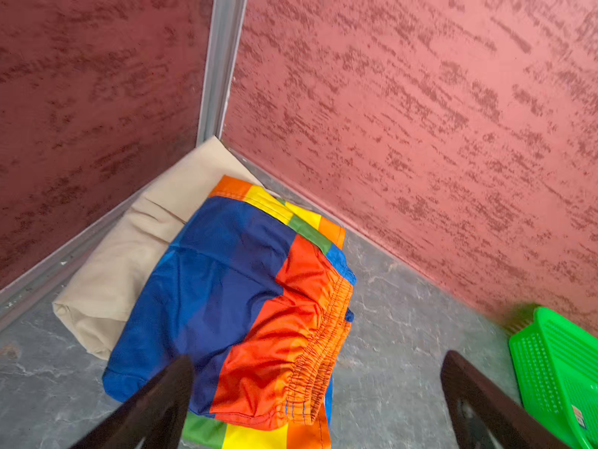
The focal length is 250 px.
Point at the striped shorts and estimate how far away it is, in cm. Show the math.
Pixel: (240, 295)
Edges: (148, 278), (334, 366)
Span in the image = √((334 - 148)² + (366 - 278)²) = 206 px
True span ≈ 24.7 cm
Depth = focal length · true span / span in the image = 250 · 24.7 / 206 = 30.0 cm
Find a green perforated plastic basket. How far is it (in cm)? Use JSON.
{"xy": [583, 369], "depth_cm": 59.0}
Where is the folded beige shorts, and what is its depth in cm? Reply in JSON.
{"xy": [131, 263], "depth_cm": 29.9}
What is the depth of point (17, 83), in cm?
21.4
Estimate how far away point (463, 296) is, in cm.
60.8
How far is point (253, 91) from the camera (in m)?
0.474
